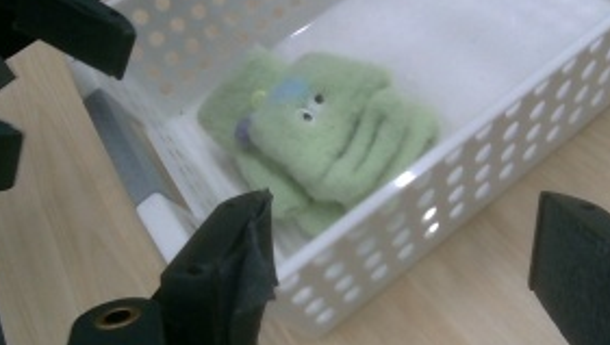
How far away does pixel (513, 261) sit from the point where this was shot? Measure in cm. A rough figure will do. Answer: ~21 cm
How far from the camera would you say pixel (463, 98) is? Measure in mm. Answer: ~265 mm
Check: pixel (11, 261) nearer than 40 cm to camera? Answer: Yes
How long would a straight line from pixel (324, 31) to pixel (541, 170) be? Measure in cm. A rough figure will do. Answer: ~18 cm
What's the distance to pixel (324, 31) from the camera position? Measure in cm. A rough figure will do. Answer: ~34 cm
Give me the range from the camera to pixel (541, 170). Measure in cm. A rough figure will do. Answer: ~22 cm
